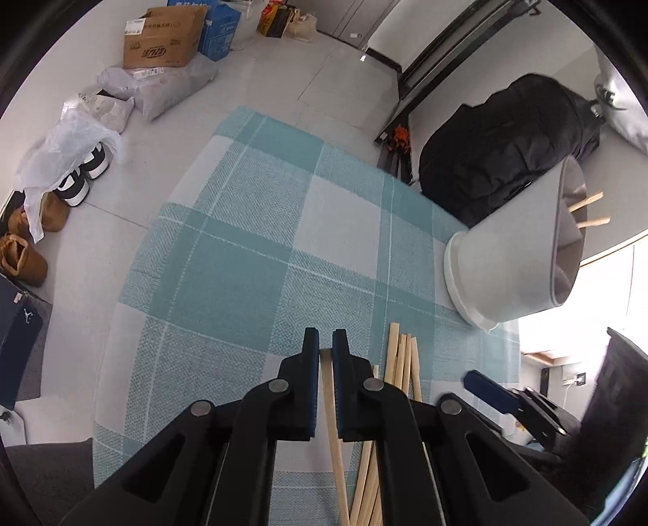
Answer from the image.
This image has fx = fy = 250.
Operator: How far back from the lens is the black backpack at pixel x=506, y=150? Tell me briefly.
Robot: Its depth is about 30.0 cm.
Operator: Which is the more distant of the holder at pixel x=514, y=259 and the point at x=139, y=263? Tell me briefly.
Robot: The holder at pixel x=514, y=259 is further away.
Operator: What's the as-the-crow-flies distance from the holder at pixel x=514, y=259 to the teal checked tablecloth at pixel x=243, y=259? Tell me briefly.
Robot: About 20.0 cm.
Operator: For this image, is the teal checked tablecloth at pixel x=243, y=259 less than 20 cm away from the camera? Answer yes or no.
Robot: yes
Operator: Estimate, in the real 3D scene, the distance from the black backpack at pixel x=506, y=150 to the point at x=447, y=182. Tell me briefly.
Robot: I'd say 15.3 cm.
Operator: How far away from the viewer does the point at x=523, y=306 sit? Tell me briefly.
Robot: I'd estimate 16.3 cm.
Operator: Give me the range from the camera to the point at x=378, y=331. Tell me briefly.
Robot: That's 17.8 cm.
